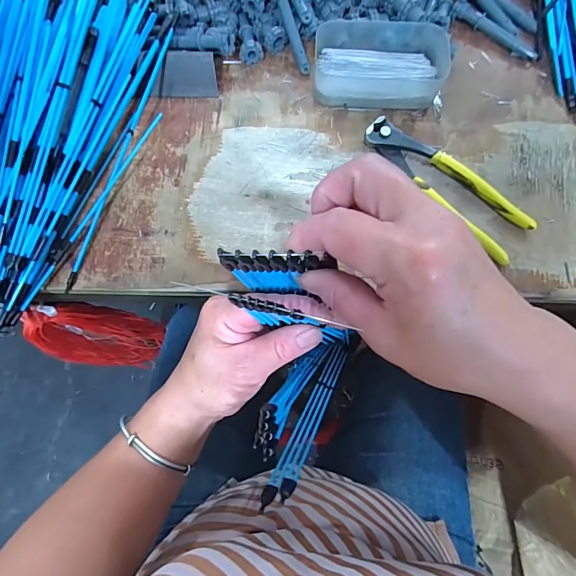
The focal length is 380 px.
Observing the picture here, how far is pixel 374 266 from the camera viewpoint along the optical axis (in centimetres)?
14.8

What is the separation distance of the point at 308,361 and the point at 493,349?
203mm

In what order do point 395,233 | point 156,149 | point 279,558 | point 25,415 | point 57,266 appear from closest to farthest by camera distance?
point 395,233 → point 279,558 → point 57,266 → point 156,149 → point 25,415

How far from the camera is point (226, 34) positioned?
0.340 meters

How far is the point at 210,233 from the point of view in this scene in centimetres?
32.8

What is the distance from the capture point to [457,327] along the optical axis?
142 millimetres

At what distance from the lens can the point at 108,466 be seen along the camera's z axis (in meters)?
0.247

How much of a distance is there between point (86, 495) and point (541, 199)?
0.432 m

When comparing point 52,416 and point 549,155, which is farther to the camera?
point 52,416

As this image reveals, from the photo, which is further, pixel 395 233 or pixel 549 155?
pixel 549 155

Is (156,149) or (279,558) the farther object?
(156,149)

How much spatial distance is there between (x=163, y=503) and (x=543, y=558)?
1.355 ft

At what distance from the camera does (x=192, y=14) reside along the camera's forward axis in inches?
14.16

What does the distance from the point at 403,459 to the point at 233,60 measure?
45.6cm

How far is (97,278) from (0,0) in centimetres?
20.5

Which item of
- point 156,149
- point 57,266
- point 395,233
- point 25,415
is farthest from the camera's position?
point 25,415

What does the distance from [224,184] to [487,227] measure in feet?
0.777

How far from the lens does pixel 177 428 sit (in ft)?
0.803

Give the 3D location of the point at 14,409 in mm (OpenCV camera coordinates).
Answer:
(-782, 347, 1079)

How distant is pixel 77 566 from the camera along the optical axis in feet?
0.753

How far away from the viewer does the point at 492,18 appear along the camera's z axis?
381mm

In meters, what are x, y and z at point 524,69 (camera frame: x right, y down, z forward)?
(0.237, -0.219, 0.379)

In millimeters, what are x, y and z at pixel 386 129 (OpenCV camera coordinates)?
(89, -142, 339)
